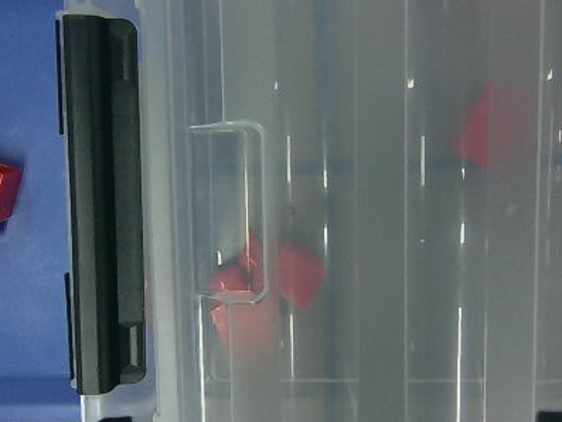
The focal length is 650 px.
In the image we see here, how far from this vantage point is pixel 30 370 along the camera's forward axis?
1.593ft

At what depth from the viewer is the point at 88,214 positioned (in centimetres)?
28.9

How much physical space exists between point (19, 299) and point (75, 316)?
0.681 feet

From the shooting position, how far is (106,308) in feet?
0.980

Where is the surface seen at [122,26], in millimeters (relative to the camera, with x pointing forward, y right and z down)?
(288, -70, -82)

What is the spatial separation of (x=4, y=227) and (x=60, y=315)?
75 millimetres

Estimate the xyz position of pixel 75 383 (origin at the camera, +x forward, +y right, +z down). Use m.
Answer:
(0.306, -0.095, 0.079)

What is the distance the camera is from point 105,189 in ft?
0.951

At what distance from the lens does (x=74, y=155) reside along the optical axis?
0.287 metres

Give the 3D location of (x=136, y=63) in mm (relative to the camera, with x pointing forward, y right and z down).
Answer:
(291, -65, -66)

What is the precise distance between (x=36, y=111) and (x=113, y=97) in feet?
0.650

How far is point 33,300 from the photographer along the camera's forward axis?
18.87 inches

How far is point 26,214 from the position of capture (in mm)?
471

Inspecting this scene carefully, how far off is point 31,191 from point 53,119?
0.054 m

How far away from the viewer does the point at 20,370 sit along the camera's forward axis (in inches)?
19.12

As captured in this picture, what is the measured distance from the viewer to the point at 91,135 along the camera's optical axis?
0.935 ft
